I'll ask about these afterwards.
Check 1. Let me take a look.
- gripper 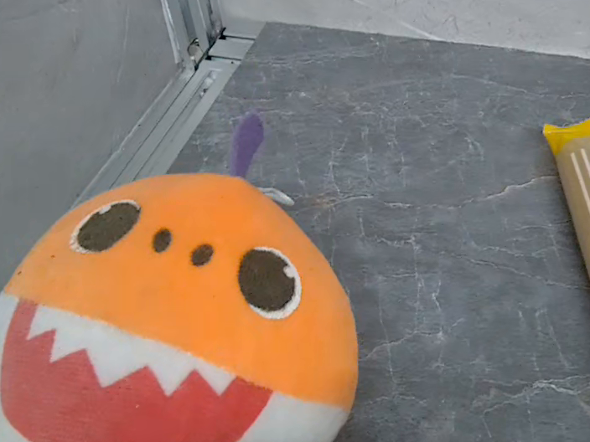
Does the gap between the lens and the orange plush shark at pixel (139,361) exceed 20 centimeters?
no
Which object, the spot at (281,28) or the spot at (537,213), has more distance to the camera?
the spot at (281,28)
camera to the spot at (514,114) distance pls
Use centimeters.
35.8 centimeters
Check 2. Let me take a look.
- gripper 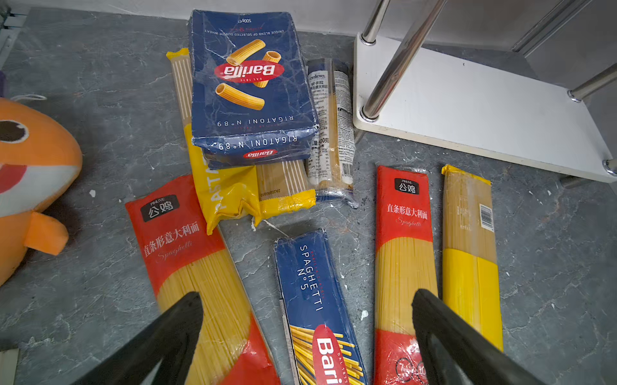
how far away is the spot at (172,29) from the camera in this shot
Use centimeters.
39.9 centimeters
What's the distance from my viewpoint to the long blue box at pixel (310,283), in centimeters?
24.9 centimeters
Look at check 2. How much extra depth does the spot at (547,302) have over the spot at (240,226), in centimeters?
4.4 centimeters
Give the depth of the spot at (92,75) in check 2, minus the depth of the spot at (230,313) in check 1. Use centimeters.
16.6 centimeters
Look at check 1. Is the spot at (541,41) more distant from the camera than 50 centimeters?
no
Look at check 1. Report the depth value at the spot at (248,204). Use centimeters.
19.6 centimeters
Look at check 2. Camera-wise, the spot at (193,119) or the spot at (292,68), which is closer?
the spot at (193,119)
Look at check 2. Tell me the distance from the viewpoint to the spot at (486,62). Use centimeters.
55.4 centimeters
